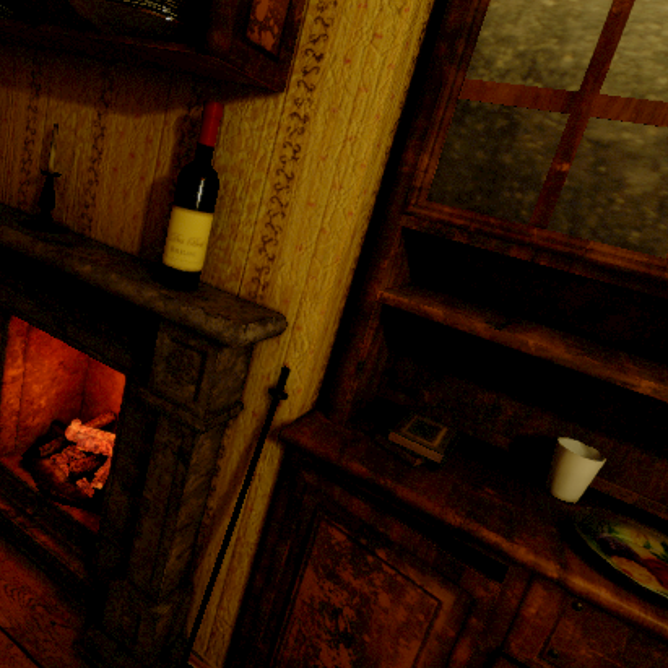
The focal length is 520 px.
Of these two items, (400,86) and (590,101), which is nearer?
(590,101)

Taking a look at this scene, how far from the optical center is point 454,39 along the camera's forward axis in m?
1.21

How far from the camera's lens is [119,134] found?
58.6 inches

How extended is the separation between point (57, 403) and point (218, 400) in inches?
54.7

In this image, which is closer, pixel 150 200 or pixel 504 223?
pixel 504 223

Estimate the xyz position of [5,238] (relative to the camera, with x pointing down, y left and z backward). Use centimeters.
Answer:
(-29, 98, -143)

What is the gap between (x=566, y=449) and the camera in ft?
4.68

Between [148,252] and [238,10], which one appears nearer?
[238,10]

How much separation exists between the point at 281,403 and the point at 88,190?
93 cm

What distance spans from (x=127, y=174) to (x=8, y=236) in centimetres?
40

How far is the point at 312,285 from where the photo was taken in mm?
1323

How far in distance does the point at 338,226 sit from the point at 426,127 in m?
0.31

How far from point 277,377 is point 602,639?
2.95ft

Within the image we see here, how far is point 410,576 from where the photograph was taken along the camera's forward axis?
1.25m

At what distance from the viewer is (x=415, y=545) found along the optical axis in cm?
122

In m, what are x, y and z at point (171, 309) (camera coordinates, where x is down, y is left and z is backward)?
(-0.06, 0.40, -1.22)

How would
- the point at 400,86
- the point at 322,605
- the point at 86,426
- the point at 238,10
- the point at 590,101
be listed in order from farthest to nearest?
the point at 86,426
the point at 322,605
the point at 400,86
the point at 590,101
the point at 238,10

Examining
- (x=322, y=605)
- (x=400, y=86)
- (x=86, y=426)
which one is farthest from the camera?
(x=86, y=426)

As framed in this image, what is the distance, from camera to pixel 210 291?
1381 millimetres

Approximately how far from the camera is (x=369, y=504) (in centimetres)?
128

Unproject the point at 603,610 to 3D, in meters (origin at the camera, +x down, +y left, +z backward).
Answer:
(0.56, -0.54, -1.16)

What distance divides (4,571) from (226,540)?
99cm

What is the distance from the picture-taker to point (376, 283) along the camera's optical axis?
1375 millimetres
